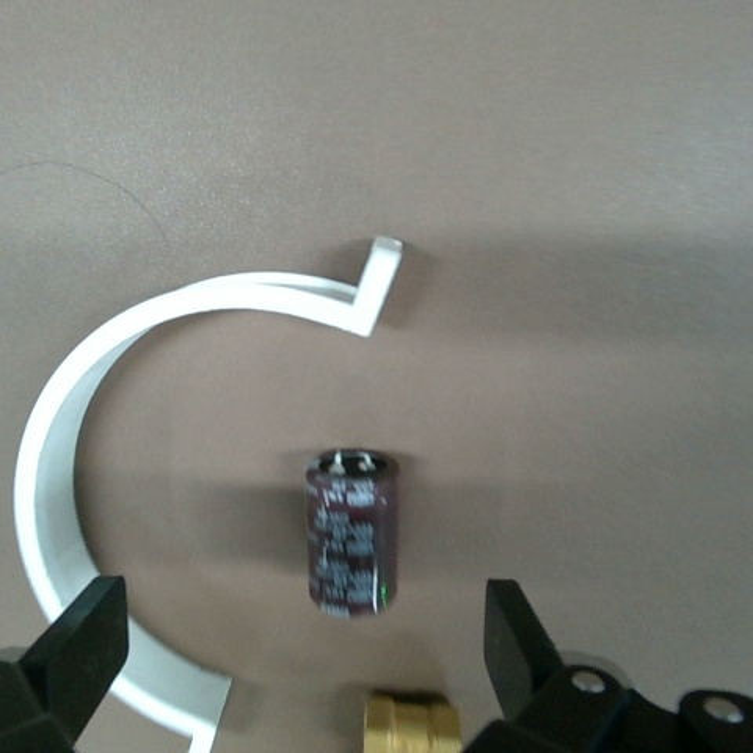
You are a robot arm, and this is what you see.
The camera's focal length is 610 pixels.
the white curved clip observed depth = 21 cm
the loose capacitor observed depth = 18 cm
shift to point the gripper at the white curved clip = 9 cm left; 3 cm up
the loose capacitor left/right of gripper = right
